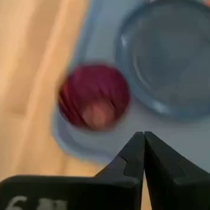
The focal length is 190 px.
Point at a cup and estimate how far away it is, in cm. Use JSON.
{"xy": [95, 104], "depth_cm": 24.1}
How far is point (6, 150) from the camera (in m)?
0.32
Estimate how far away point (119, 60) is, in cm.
37.8
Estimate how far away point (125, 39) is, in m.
0.39
